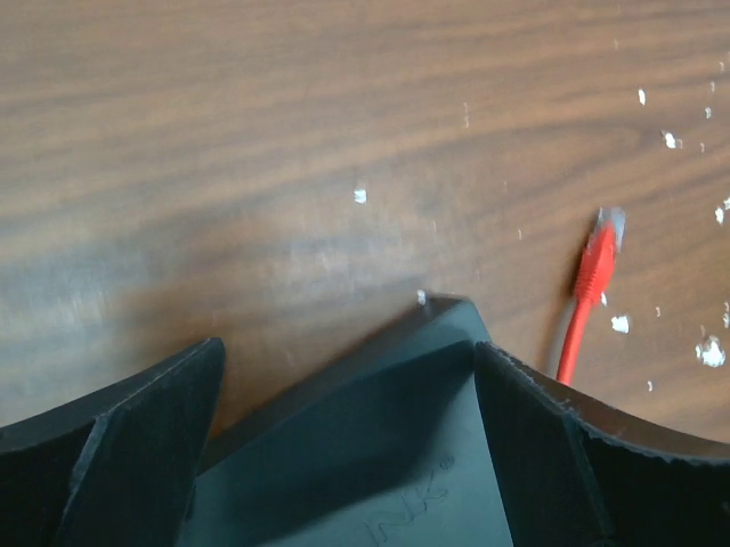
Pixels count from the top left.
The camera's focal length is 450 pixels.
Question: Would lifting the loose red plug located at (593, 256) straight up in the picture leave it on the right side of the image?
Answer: yes

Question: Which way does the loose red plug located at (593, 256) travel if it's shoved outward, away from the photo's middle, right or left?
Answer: right

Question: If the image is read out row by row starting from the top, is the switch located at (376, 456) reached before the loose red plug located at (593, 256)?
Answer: no

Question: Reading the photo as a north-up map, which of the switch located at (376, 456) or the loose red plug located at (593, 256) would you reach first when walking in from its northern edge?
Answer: the loose red plug

